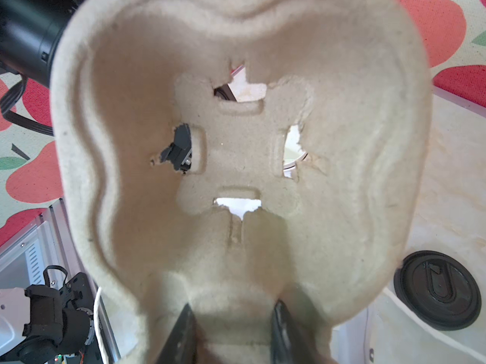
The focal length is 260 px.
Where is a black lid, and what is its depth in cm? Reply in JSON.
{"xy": [436, 288], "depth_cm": 32.4}
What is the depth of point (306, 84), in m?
0.092
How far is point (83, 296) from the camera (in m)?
0.485
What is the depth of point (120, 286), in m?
0.082
